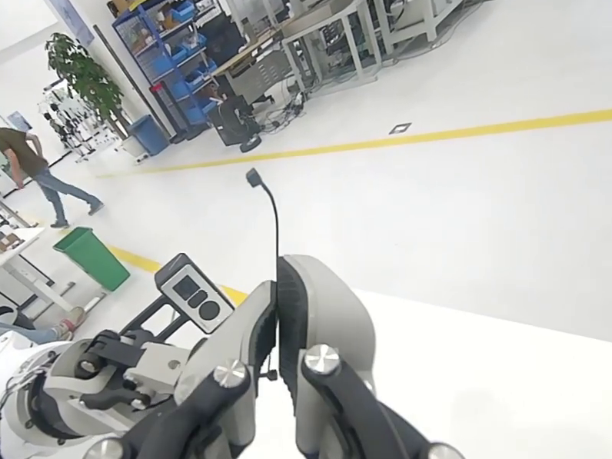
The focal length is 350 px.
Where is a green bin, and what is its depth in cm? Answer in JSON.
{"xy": [79, 245], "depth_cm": 234.8}
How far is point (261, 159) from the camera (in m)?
3.14
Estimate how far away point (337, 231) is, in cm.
187.7
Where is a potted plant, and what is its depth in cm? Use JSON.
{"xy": [86, 79], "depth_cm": 452.5}
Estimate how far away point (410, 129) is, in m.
2.28
